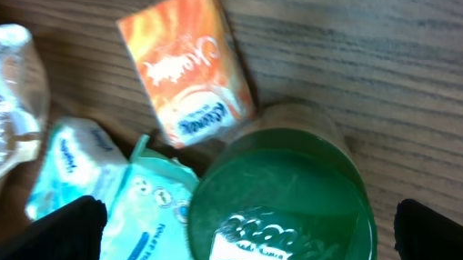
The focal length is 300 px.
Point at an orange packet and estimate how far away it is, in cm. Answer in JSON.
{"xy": [176, 34], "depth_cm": 14.9}
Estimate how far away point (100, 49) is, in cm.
19.0
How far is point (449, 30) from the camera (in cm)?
15.4
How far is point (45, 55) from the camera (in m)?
0.20
